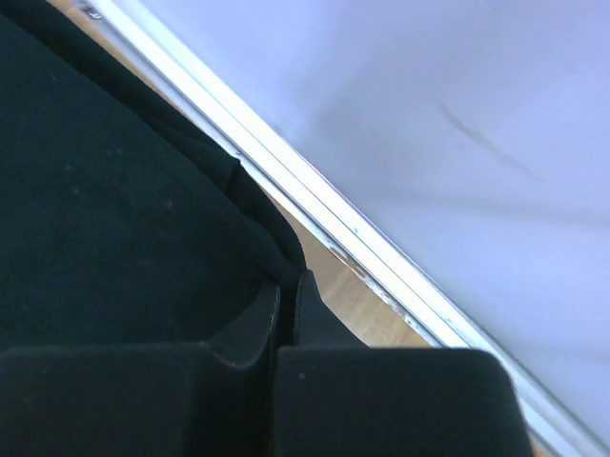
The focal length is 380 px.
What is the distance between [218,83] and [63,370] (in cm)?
20.3

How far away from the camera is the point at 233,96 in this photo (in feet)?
0.69

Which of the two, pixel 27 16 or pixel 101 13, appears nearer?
pixel 27 16

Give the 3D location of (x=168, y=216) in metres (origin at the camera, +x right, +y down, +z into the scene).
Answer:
(-0.059, -0.006, 0.160)

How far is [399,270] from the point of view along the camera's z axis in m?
0.21

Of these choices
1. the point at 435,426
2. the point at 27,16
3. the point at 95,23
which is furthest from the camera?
the point at 95,23

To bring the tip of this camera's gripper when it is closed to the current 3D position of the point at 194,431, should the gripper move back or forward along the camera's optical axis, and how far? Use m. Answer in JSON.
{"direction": "back", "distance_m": 0.110}

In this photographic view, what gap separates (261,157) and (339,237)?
62 mm

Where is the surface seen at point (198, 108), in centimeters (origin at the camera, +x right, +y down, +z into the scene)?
(-5.9, -6.7, 20.3)

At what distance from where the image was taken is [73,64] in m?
0.16

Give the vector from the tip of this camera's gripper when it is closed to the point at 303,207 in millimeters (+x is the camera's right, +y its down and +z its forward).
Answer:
(3, -32, 58)

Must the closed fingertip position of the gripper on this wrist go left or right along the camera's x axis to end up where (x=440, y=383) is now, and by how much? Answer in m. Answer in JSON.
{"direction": "right", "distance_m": 0.016}

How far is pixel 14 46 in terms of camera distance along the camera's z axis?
6.13 inches

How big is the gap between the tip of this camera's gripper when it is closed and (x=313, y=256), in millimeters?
44

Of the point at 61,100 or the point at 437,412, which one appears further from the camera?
the point at 61,100

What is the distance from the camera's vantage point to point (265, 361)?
6.9cm

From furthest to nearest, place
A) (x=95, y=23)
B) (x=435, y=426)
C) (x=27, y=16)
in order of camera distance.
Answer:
(x=95, y=23)
(x=27, y=16)
(x=435, y=426)

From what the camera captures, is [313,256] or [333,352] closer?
[333,352]

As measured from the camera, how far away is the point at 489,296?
211 millimetres

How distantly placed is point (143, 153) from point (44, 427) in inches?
5.84

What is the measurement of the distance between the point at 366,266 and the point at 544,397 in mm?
146

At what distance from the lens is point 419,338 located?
0.20m

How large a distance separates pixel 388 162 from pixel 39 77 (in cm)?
15.8

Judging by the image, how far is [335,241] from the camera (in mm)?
209

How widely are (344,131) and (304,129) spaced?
0.086 ft

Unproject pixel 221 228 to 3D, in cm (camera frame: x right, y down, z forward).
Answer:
(-3.6, -0.1, 15.9)

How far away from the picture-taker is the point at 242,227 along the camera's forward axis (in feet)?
0.52
